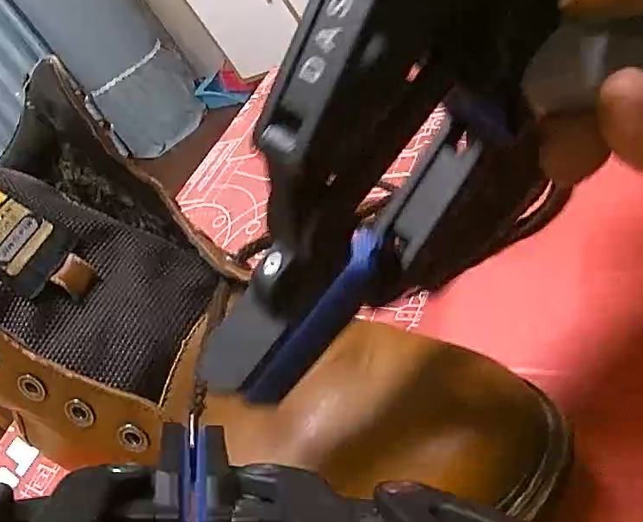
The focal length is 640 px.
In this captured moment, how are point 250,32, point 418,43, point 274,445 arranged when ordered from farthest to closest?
point 250,32 → point 274,445 → point 418,43

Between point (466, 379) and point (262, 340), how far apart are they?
0.240ft

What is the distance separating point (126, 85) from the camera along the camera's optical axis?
2543mm

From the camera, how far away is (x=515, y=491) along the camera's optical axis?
7.19 inches

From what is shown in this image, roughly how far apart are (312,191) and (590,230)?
0.20 metres

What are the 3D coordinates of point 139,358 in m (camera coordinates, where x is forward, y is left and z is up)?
(0.225, 0.066, -0.035)

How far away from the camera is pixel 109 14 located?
7.792ft

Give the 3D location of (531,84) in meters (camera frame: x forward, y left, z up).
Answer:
(0.153, -0.054, 0.044)

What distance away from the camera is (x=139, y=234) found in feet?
0.82

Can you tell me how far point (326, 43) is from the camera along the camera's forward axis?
135mm

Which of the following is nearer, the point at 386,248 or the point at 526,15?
the point at 526,15

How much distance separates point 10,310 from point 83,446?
6.0cm

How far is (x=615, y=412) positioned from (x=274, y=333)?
141mm

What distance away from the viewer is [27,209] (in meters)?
0.24

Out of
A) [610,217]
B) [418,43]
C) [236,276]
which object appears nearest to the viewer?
[418,43]

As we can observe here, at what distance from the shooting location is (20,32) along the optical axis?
7.900ft

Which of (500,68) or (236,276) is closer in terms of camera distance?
(500,68)

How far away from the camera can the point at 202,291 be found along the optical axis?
23.9 centimetres

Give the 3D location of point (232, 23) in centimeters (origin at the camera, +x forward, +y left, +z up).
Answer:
(222.5, 29.8, 86.8)

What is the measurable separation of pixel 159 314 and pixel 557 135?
0.499 ft

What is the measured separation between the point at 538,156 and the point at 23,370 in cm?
18.6

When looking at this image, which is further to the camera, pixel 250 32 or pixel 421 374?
pixel 250 32

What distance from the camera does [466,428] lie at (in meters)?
0.20
